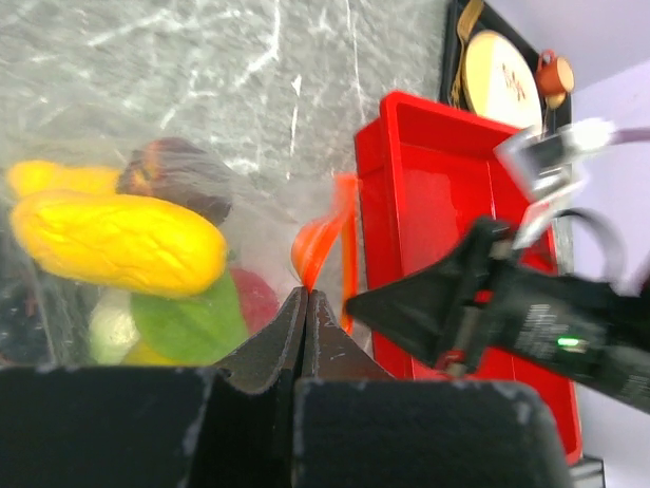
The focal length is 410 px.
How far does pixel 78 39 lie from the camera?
0.332 meters

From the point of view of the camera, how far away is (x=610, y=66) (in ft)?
2.536

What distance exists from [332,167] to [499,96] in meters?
0.374

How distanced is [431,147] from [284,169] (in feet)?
0.739

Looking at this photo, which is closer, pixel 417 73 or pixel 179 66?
pixel 179 66

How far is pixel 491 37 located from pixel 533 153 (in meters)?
0.530

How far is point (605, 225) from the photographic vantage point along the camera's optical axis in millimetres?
749

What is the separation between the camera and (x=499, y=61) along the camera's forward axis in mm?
678

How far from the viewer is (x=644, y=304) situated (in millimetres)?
196

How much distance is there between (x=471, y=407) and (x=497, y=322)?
22.3 centimetres

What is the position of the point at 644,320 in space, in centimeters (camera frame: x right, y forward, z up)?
(15.6, 19.8, -3.7)

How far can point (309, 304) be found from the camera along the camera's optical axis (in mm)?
127

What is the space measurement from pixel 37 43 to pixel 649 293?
43.1 centimetres

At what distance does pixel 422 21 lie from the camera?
59.2cm

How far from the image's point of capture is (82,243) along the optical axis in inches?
9.27

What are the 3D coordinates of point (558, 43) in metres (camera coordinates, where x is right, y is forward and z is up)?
(0.422, 0.739, 0.361)

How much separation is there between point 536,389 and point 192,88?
56.3 centimetres

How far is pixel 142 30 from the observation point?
1.191 ft

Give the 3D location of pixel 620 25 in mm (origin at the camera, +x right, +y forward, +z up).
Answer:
(495, 686, 364)

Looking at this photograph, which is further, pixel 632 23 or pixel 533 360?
pixel 632 23

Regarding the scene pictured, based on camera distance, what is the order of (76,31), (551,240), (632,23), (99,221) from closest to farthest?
(99,221)
(76,31)
(551,240)
(632,23)

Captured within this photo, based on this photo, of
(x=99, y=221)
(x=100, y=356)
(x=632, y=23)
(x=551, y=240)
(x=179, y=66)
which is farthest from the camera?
(x=632, y=23)

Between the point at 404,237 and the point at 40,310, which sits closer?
the point at 40,310
